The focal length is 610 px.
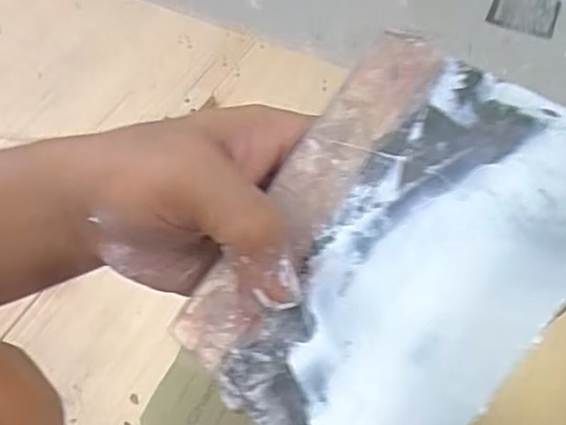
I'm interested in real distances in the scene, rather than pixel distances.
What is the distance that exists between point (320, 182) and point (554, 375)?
20.36 inches

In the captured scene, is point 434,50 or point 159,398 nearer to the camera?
point 434,50

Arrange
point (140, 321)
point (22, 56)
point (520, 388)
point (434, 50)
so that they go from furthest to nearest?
point (22, 56) > point (140, 321) > point (520, 388) > point (434, 50)

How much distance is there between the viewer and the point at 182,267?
23.6cm

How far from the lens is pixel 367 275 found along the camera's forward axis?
19.5 centimetres

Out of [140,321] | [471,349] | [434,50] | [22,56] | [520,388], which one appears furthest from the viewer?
[22,56]

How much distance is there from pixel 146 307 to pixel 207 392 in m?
0.11

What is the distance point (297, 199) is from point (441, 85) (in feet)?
0.20

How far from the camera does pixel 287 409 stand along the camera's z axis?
196 mm

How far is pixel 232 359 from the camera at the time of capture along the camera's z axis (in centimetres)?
20.6

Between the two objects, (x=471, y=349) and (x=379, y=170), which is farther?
(x=379, y=170)

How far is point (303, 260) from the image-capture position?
203 millimetres

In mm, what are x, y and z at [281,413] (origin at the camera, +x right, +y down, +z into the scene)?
(-1, 65, 197)

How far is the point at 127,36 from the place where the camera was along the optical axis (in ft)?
3.27

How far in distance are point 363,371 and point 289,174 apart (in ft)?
0.23

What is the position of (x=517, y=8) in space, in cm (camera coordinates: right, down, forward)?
(43.4, -37.7, 113.4)

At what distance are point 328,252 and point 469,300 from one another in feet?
0.16

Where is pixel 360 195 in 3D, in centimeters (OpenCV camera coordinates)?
(2.6, -0.5, 20.1)

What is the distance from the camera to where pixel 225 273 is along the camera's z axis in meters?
0.21

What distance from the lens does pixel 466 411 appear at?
17.4 centimetres

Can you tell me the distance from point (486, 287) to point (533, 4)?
1118 mm

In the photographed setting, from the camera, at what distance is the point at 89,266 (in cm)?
27.3

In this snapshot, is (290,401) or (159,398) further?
(159,398)
